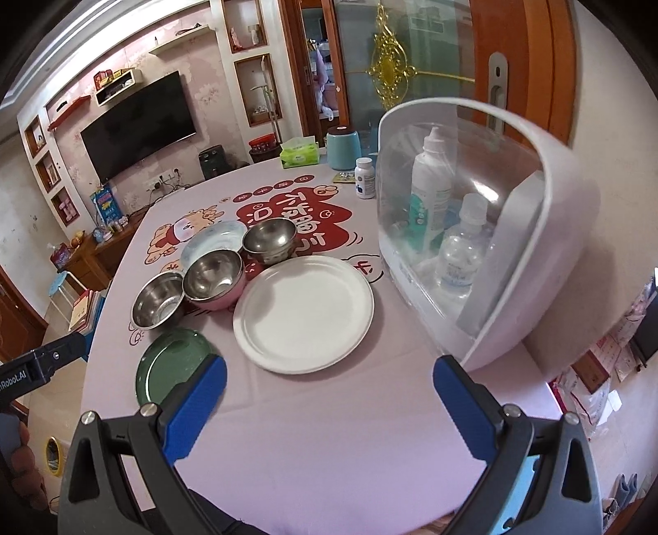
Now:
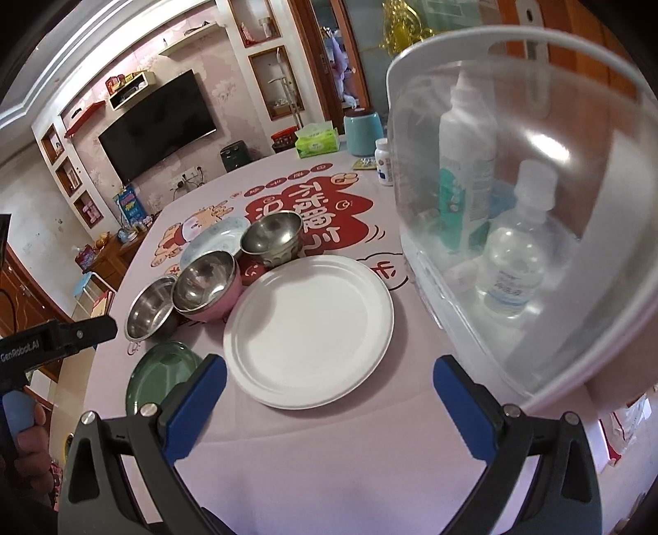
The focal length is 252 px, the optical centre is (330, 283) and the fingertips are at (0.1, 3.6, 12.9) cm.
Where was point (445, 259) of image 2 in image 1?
[413, 257]
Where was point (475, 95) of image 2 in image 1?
[439, 145]
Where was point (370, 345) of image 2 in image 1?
[357, 323]
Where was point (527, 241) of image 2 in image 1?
[468, 245]
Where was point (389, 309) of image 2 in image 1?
[370, 297]
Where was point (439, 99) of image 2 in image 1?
[412, 144]
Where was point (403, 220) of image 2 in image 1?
[382, 228]
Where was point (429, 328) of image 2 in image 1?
[402, 307]
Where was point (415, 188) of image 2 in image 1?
[392, 205]
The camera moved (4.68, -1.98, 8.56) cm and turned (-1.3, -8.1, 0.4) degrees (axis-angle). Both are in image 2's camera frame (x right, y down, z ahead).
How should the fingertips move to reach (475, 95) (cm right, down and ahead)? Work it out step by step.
In image 1: (439, 145)
Lens distortion: too large to triangulate
Estimated depth ≈ 12.5 cm
Right of the camera ≈ 10.9 cm
Down from the camera ≈ -14.2 cm
From the fingertips = (right, down, depth) - fingertips = (10.9, -14.2, 12.5) - (0.1, 3.6, 12.9) = (10.8, -17.8, -0.4) cm
Between the fingers? no
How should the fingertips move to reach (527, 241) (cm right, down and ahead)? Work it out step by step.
In image 1: (468, 245)
Lens distortion: too large to triangulate
Estimated depth ≈ 13.1 cm
Right of the camera ≈ 13.4 cm
Down from the camera ≈ -2.9 cm
From the fingertips = (right, down, depth) - fingertips = (13.4, -2.9, 13.1) - (0.1, 3.6, 12.9) = (13.3, -6.5, 0.2) cm
Between the fingers? no
